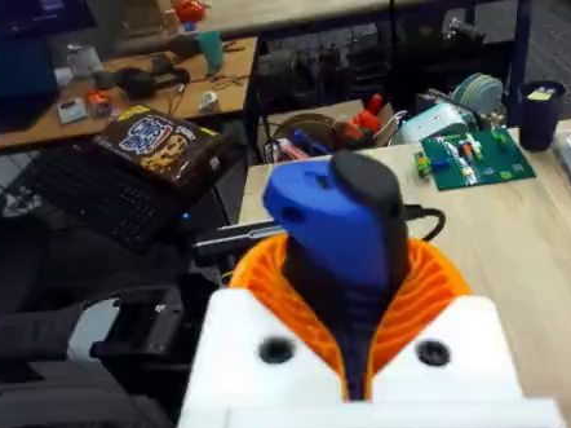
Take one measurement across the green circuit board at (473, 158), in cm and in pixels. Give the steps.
Physical size ≈ 16.4 cm
Edges: (431, 164), (522, 152)
Size in the image = sqrt((522 - 431)^2 + (164 - 152)^2) = 92 px
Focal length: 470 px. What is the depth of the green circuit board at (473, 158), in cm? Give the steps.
Depth = focal length * physical size / size in the image = 470 * 16.4 / 92 = 83.8 cm
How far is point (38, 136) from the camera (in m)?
1.410
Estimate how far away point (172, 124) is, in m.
0.945
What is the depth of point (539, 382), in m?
0.510
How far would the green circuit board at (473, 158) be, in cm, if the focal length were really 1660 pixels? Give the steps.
Depth = focal length * physical size / size in the image = 1660 * 16.4 / 92 = 295.9 cm
